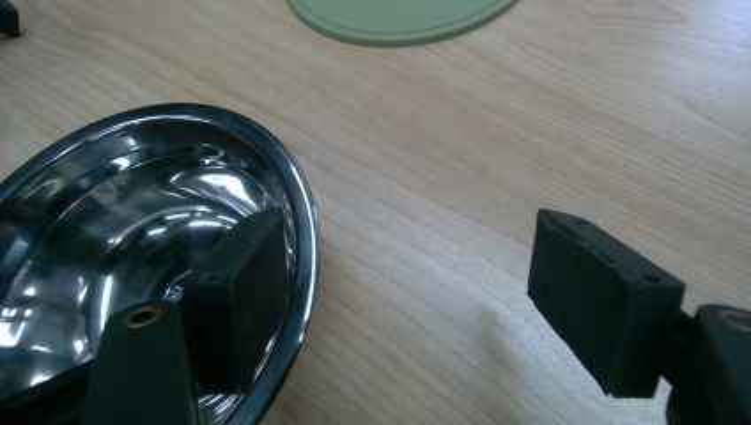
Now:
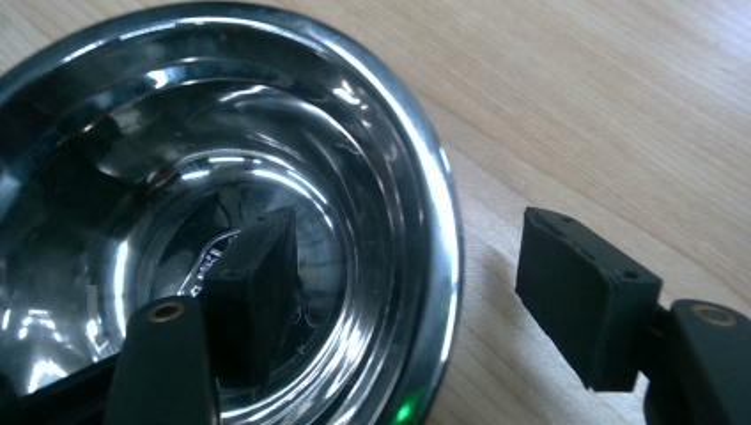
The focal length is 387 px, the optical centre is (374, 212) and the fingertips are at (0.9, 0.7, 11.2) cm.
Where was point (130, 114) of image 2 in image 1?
[108, 189]
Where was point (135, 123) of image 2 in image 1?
[112, 195]
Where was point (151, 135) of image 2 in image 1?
[125, 204]
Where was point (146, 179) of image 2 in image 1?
[120, 236]
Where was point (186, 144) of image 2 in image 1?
[153, 207]
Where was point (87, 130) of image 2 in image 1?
[75, 204]
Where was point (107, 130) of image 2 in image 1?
[89, 202]
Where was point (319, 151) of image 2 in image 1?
[248, 202]
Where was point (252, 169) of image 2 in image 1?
[196, 220]
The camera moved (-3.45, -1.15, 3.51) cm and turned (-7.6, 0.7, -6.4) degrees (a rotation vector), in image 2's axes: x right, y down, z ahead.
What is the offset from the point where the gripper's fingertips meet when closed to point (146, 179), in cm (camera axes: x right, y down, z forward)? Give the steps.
Same point in image 1: (120, 236)
Lens distortion: small
Corrected for the turn = (120, 236) rotated by (7.6, -0.7, 6.4) degrees = (114, 156)
Shift in x = 114 − 146 = -32 px
Pixels from centre = 114 − 374 = -260 px
Depth = (focal length × move right − pixels from centre × move ahead) / shift = (387 × (-3.45) − (-260) × 3.51) / (-32) = (-1335.15 − (-912.6)) / (-32) = -422.55 / (-32) = 13.2 cm
Right of the camera = (x − centre x) × depth / focal length = (146 − 374) × 13.2 / 387 = -7.8 cm
Down from the camera = (y − centre y) × depth / focal length = (179 − 212) × 13.2 / 387 = -1.1 cm
From the fingertips = (right, down, depth) − fingertips = (-7.8, -1.1, 13.2) − (0.9, 0.7, 11.2) = (-8.7, -1.8, 2.0) cm
Between the fingers? no
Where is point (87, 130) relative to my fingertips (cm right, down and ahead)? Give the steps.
Same point in image 1: (75, 204)
Lens distortion: small, but the shift is too small to rely on once the turn is undone
Depth by eye ≈ 11.8 cm
Right of the camera = (x − centre x) × depth / focal length = (87 − 374) × 11.8 / 387 = -8.8 cm
Down from the camera = (y − centre y) × depth / focal length = (130 − 212) × 11.8 / 387 = -2.5 cm
From the fingertips = (right, down, depth) − fingertips = (-8.8, -2.5, 11.8) − (0.9, 0.7, 11.2) = (-9.7, -3.2, 0.6) cm
Between the fingers? no
